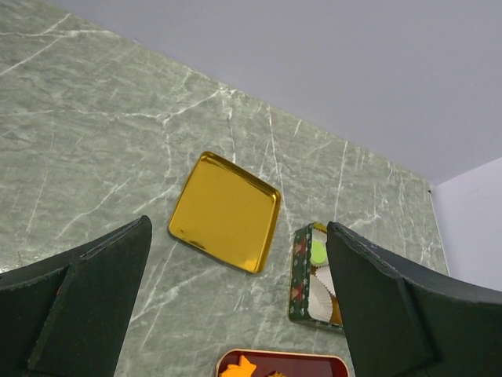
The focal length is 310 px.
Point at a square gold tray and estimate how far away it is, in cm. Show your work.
Position in the image: (225, 214)
Opposite edges: (183, 189), (272, 234)
Size in pixels = sqrt((272 - 183)^2 + (234 - 189)^2) = 100 px
True size: about 17.8 cm
Depth = focal length * true size / size in pixels = 310 * 17.8 / 100 = 55.2 cm
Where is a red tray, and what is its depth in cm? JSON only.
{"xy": [269, 361], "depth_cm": 46.3}
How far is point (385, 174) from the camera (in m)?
0.834
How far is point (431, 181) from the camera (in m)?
0.950
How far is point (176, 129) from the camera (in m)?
0.556
